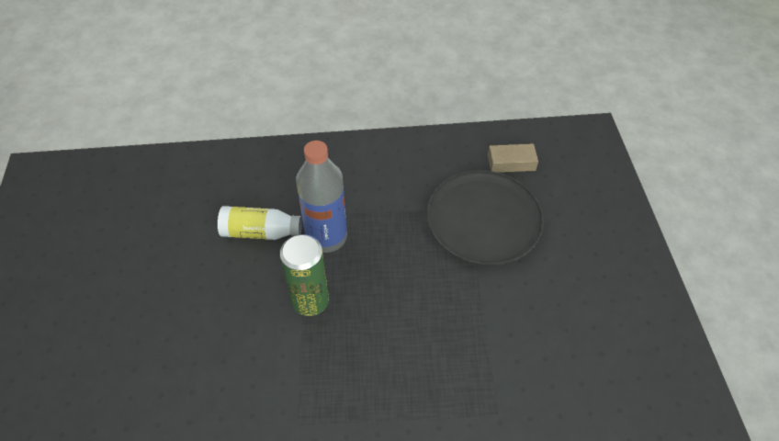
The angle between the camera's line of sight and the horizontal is 54°.
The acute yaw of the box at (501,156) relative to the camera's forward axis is 85°.
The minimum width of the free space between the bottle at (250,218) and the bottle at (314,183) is 0.6 cm.
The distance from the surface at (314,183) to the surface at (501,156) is 35.3 cm.
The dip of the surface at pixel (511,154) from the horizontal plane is 0°.
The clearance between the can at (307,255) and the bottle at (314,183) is 5.7 cm.
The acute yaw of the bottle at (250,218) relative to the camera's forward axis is 87°.
